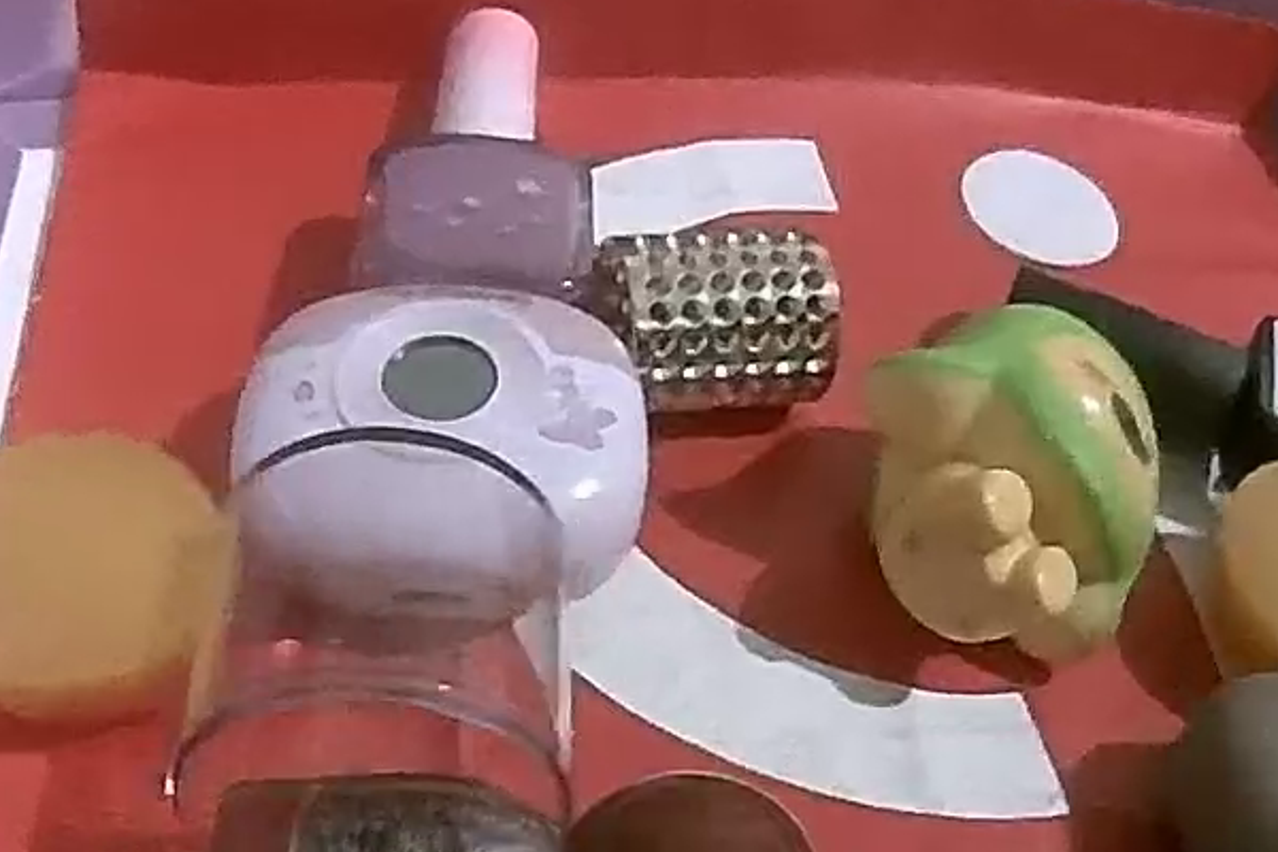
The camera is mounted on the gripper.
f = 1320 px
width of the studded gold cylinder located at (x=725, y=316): 3.2 centimeters
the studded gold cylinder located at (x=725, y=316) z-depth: 17.2 centimeters
